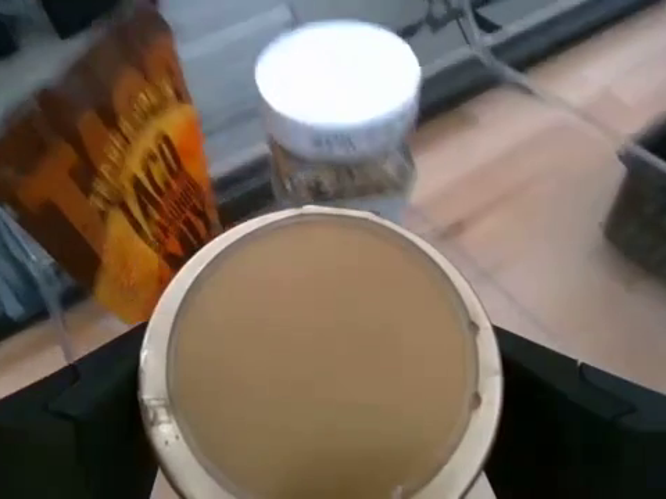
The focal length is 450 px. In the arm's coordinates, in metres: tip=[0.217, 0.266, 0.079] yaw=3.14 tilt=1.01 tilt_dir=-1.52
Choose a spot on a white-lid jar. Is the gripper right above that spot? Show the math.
White-lid jar: at (339, 103)
Spot straight below the gripper: (314, 331)
Error right in the picture ≈ 0.010 m
Error up in the picture ≈ 0.048 m
Picture right, in the arm's axes = (cos(yaw), sin(yaw)) = (cos(3.14), sin(3.14)) = (-1.000, 0.002)
Picture up, in the arm's axes = (-sin(yaw), cos(yaw)) = (-0.002, -1.000)
Move = error right · picture right + error up · picture up = 0.010 · (-1.000, 0.002) + 0.048 · (-0.002, -1.000) = (-0.010, -0.048) m
Goal = tip + move = (0.217, 0.266) + (-0.010, -0.048) = (0.207, 0.218) m
Distance to move = √((-0.010)² + (-0.048)²) = 0.049 m
Lined up (within 0.02 m)? 0.049 ≥ 0.02, so no
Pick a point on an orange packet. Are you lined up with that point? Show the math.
Orange packet: at (124, 182)
Spot straight below the gripper: (314, 331)
Error right in the picture ≈ -0.052 m
Error up in the picture ≈ 0.044 m
Picture right, in the arm's axes = (cos(yaw), sin(yaw)) = (cos(3.14), sin(3.14)) = (-1.000, 0.002)
Picture up, in the arm's axes = (-sin(yaw), cos(yaw)) = (-0.002, -1.000)
Move = error right · picture right + error up · picture up = -0.052 · (-1.000, 0.002) + 0.044 · (-0.002, -1.000) = (0.052, -0.044) m
Goal = tip + move = (0.217, 0.266) + (0.052, -0.044) = (0.269, 0.222) m
Distance to move = √(0.052² + (-0.044)²) = 0.068 m
Lined up (within 0.02 m)? 0.068 ≥ 0.02, so no
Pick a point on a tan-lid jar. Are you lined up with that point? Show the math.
Tan-lid jar: at (311, 348)
Spot straight below the gripper: (314, 331)
Error right in the picture ≈ -0.001 m
Error up in the picture ≈ -0.019 m
Picture right, in the arm's axes = (cos(yaw), sin(yaw)) = (cos(3.14), sin(3.14)) = (-1.000, 0.002)
Picture up, in the arm's axes = (-sin(yaw), cos(yaw)) = (-0.002, -1.000)
Move = error right · picture right + error up · picture up = -0.001 · (-1.000, 0.002) + (-0.019) · (-0.002, -1.000) = (0.001, 0.019) m
Goal = tip + move = (0.217, 0.266) + (0.001, 0.019) = (0.218, 0.285) m
Distance to move = √(0.001² + 0.019²) = 0.019 m
Lined up (within 0.02 m)? 0.019 < 0.02, so yes
